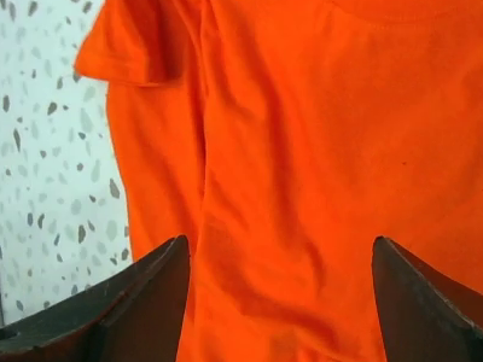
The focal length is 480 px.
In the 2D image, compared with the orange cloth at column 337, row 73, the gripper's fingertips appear lower.
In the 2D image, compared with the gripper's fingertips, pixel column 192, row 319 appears lower.
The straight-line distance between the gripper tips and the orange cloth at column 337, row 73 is 184 millimetres.
